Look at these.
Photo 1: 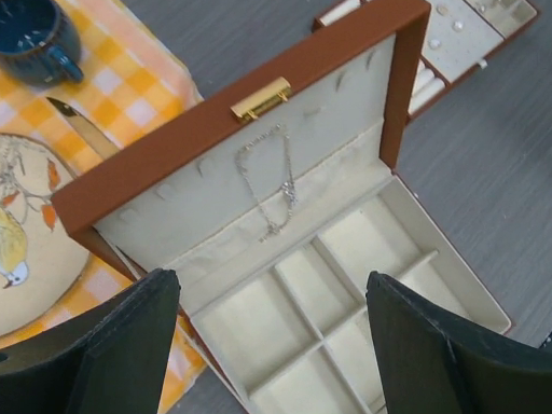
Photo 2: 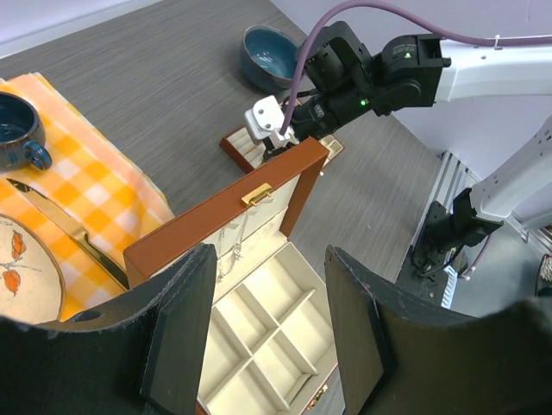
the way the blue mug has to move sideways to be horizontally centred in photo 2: right.
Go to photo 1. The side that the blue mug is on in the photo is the left.
